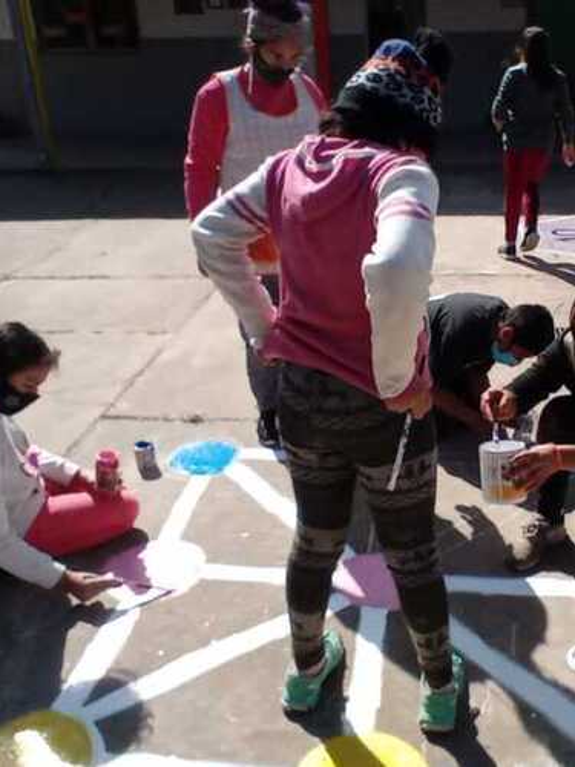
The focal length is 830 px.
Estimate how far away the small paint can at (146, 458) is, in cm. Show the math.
Endpoints: (141, 439), (152, 481)
Physical span ≈ 19.0 cm
Span in pixels = sqrt((152 - 141)^2 + (481 - 439)^2) = 43 px
Depth = focal length * physical span / span in pixels = 830 * 19.0 / 43 = 366.7 cm
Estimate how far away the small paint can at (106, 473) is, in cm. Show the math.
Endpoints: (105, 449), (109, 491)
Physical span ≈ 15.7 cm
Span in pixels = sqrt((109 - 105)^2 + (491 - 449)^2) = 42 px
Depth = focal length * physical span / span in pixels = 830 * 15.7 / 42 = 310.3 cm
